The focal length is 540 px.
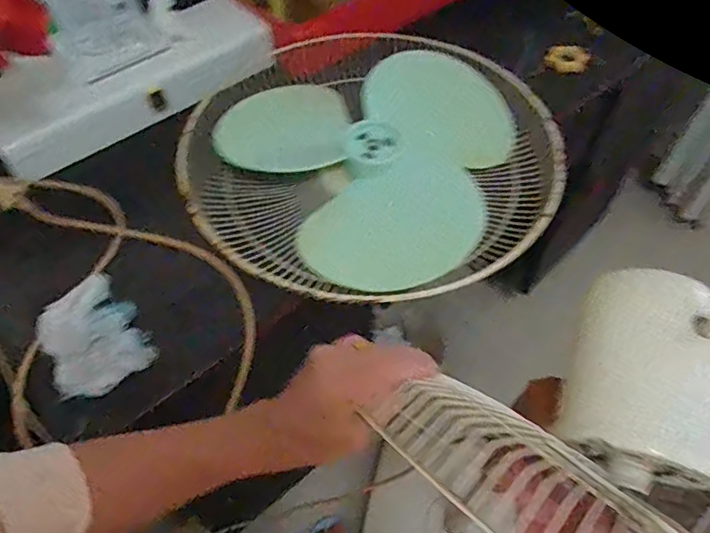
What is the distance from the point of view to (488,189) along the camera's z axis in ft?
2.14

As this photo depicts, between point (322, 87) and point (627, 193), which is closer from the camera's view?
point (322, 87)

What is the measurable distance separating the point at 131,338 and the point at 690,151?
1.59 m

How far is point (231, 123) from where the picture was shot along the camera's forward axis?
683 mm

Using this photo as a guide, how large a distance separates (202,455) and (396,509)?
2.904 feet

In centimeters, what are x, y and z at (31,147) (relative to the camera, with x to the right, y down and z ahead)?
(-40.6, -15.0, 67.6)

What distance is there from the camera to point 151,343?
0.54m

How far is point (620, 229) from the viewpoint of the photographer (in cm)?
173.2

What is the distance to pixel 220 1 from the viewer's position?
0.82m

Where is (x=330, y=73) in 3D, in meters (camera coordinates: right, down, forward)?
(-0.037, -0.285, 0.795)

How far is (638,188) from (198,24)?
4.643 feet

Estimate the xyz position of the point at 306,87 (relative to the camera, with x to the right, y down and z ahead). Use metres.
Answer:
(-0.071, -0.258, 0.777)

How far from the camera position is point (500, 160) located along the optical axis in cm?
67.6

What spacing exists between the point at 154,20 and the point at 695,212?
1532mm

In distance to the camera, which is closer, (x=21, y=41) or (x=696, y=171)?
(x=21, y=41)

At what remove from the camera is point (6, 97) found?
0.65 m

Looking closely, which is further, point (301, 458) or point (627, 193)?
point (627, 193)

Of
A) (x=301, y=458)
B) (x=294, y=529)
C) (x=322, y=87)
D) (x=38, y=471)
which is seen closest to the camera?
(x=38, y=471)

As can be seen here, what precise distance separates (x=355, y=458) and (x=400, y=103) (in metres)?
0.79

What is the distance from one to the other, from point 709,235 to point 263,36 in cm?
152.2

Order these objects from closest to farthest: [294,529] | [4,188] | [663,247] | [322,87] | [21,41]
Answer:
1. [21,41]
2. [4,188]
3. [322,87]
4. [294,529]
5. [663,247]

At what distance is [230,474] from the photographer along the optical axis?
35.4 centimetres

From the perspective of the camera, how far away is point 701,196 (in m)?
1.55
